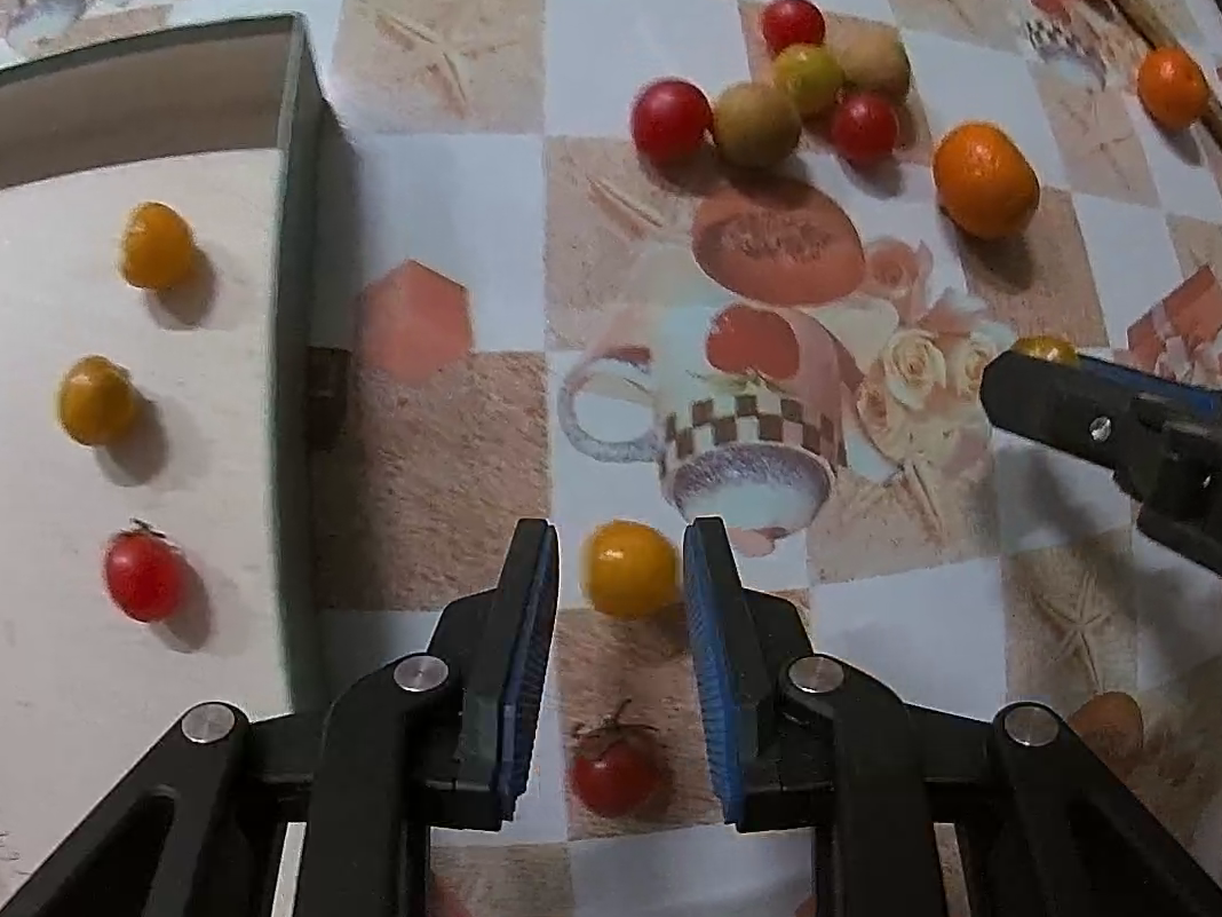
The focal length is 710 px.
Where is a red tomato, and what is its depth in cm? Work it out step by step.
Pixel: (673, 115)
Opposite edges: (631, 121), (711, 121)
Apparent span = 711 - 631 = 80 px
Physical span ≈ 2.2 cm
Depth = focal length * physical span / apparent span = 710 * 2.2 / 80 = 19.5 cm
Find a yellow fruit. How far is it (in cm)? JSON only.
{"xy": [628, 564], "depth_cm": 14.5}
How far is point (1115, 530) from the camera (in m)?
0.195
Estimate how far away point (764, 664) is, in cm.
7.8
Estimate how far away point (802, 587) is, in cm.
17.4
